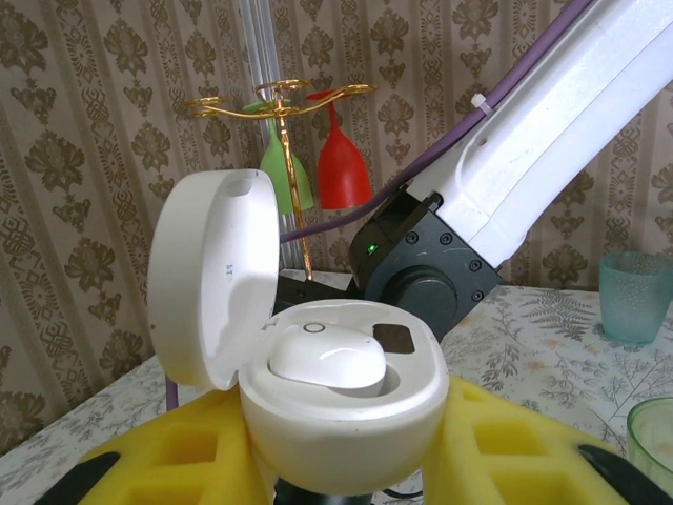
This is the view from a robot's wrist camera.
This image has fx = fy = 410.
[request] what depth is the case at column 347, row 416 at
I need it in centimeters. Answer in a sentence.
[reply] Measured from the camera, the case at column 347, row 416 is 6.1 centimetres away.
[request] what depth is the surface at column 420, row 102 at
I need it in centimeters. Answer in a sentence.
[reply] Measured from the camera, the surface at column 420, row 102 is 70.9 centimetres away.
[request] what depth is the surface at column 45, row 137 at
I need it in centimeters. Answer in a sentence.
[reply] Measured from the camera, the surface at column 45, row 137 is 48.4 centimetres away.
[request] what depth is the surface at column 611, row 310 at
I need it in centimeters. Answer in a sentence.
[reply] Measured from the camera, the surface at column 611, row 310 is 49.1 centimetres away.
